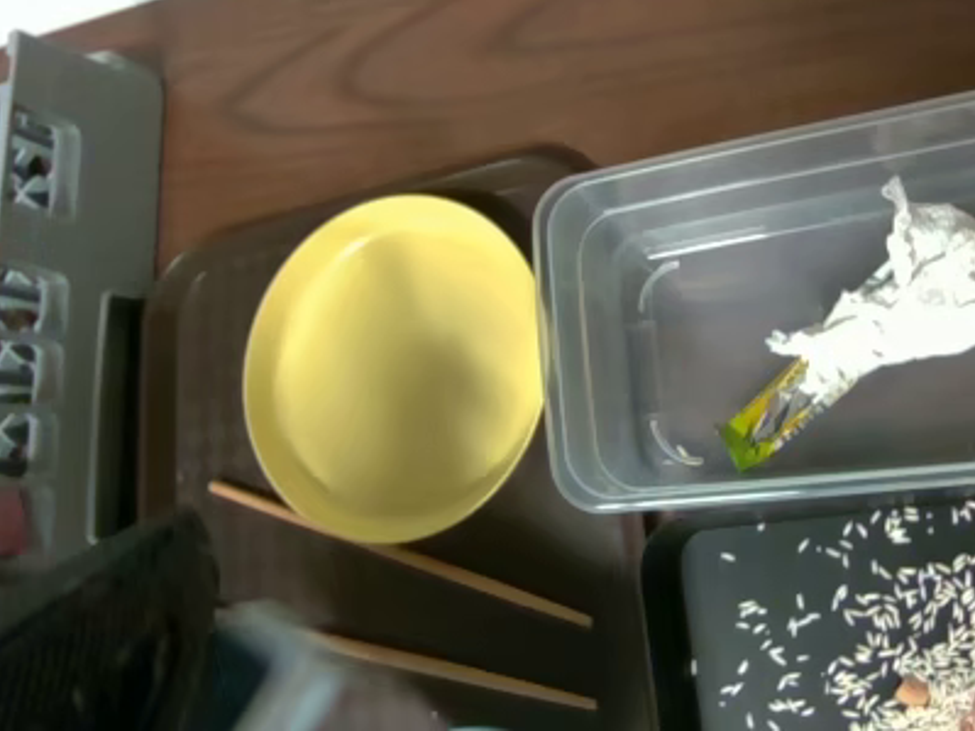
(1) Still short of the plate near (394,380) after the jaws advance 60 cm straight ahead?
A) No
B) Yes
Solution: A
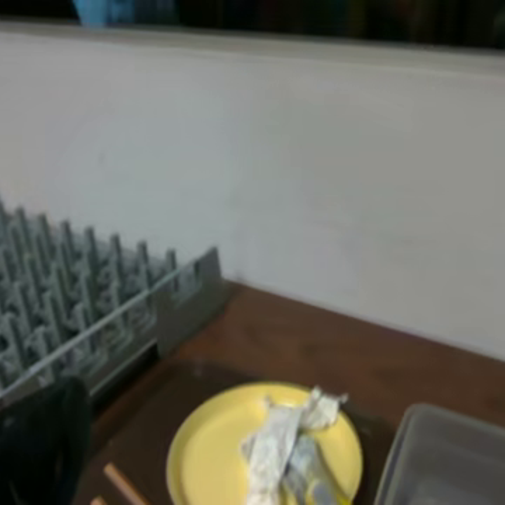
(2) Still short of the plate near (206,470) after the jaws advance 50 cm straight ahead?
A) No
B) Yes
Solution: A
